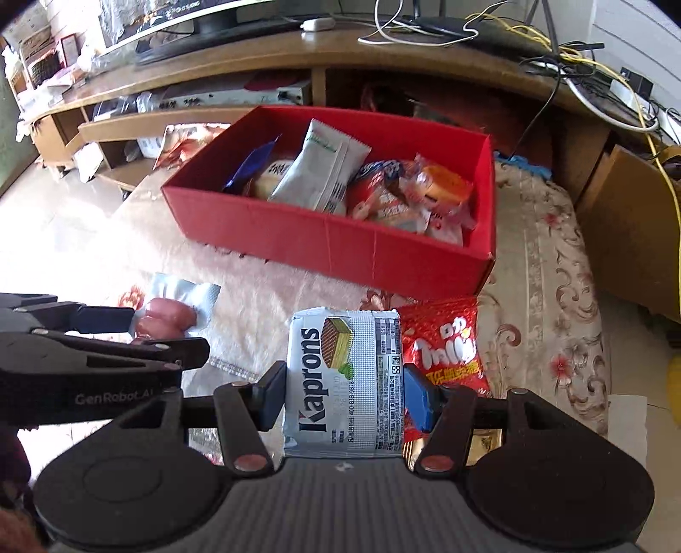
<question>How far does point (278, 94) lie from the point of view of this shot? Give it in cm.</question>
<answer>38.5 centimeters.</answer>
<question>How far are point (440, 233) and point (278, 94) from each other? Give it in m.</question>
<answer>0.318 meters.</answer>
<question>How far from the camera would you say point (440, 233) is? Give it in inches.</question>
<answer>10.6 inches.</answer>
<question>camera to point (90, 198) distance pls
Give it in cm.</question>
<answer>84.6 centimeters.</answer>
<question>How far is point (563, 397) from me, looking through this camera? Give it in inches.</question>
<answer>7.6 inches.</answer>
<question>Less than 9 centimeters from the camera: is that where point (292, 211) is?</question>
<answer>No.</answer>
